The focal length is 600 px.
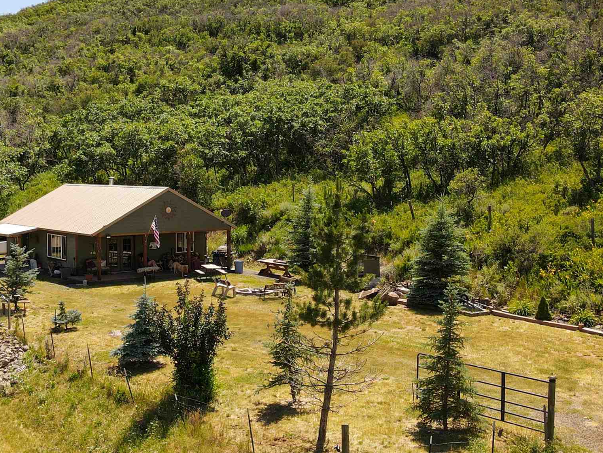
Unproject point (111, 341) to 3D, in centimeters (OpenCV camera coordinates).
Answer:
(-673, 405, 2052)

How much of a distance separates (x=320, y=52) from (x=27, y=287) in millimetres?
44799

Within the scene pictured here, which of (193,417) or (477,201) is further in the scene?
(477,201)

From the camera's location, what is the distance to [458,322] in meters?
15.7

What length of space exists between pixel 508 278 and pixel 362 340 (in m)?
8.74

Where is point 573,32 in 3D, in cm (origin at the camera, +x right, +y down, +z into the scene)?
(1837, -1347, 4511)

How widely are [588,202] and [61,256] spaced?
25823mm

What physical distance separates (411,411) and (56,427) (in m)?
9.88

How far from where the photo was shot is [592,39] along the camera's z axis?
42.3 metres

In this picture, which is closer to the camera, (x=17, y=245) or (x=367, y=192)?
(x=17, y=245)

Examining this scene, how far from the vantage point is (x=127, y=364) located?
62.3 feet

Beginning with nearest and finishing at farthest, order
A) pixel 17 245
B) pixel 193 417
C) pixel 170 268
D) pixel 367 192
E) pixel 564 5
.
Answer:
pixel 193 417 → pixel 17 245 → pixel 170 268 → pixel 367 192 → pixel 564 5

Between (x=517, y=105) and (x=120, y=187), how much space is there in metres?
23.8

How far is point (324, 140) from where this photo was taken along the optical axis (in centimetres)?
4436

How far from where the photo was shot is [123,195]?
31.9 m

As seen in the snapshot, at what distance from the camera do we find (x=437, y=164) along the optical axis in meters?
35.1

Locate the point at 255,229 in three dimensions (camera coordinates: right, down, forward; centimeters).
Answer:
(-316, 17, 3909)

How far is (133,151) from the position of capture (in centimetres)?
4633

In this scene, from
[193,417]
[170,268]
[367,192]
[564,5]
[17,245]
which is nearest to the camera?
[193,417]

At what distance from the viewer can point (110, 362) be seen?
18.9m

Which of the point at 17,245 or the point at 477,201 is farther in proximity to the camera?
the point at 477,201

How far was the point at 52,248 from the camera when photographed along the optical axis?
31546 millimetres

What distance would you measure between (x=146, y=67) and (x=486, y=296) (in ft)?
176
